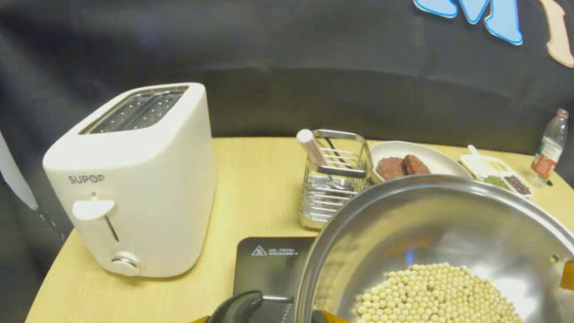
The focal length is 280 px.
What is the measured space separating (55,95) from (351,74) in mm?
620

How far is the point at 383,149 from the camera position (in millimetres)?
521

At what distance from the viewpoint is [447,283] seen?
0.199 metres

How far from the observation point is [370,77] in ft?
1.717

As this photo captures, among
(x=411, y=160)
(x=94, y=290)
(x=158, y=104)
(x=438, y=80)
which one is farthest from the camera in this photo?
(x=438, y=80)

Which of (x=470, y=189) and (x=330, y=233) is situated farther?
(x=470, y=189)

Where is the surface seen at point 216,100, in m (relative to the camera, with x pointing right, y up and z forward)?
(-0.134, 0.137, 0.518)

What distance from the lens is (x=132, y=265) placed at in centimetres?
21.9

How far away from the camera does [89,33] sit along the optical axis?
1.264ft

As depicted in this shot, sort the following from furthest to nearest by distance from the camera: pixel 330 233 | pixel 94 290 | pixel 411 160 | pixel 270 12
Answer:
pixel 411 160 > pixel 270 12 > pixel 94 290 > pixel 330 233

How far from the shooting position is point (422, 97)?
0.554m

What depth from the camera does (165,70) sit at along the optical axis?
46.5 centimetres

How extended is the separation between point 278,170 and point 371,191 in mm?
281

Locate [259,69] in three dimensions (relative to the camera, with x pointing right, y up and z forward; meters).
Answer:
(-0.047, 0.197, 0.494)

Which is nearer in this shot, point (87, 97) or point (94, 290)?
point (94, 290)

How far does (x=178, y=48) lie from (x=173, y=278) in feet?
1.422

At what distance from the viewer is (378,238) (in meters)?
0.207

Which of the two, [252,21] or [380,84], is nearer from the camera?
[252,21]

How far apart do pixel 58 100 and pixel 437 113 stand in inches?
33.06

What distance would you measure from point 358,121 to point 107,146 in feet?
1.618

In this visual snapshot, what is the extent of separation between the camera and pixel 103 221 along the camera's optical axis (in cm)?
19.5

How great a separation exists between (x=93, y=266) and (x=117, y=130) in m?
0.191

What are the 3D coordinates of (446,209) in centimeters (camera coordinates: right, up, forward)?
(15.0, -4.5, 22.7)
